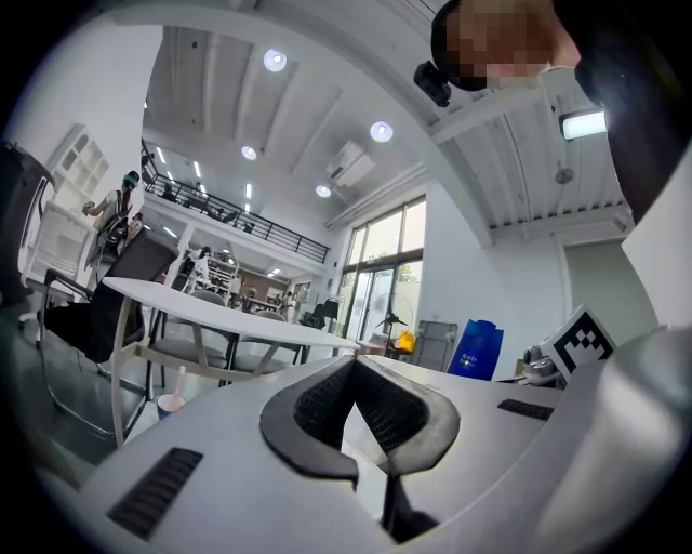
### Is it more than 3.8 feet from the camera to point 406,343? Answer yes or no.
Yes

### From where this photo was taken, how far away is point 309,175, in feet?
~17.7 feet

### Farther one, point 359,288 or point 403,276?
Point 359,288

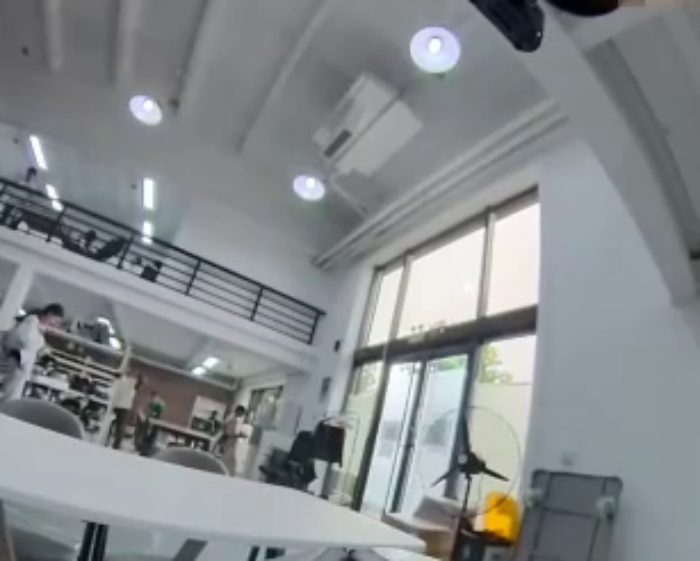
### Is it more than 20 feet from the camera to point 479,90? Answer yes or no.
No

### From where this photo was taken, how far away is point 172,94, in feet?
~18.1 feet

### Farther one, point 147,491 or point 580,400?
Point 580,400

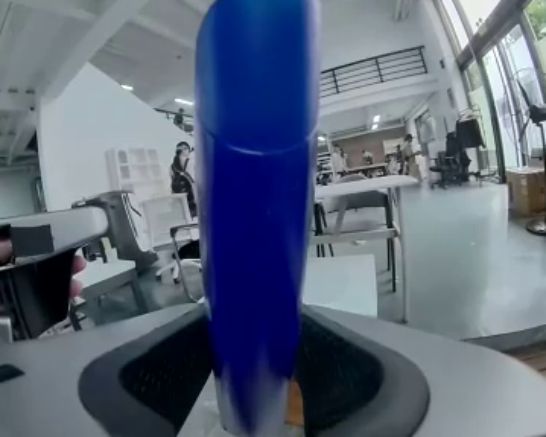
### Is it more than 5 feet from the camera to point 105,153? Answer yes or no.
Yes

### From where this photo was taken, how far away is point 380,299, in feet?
~4.5 feet

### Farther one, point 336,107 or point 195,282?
Point 336,107

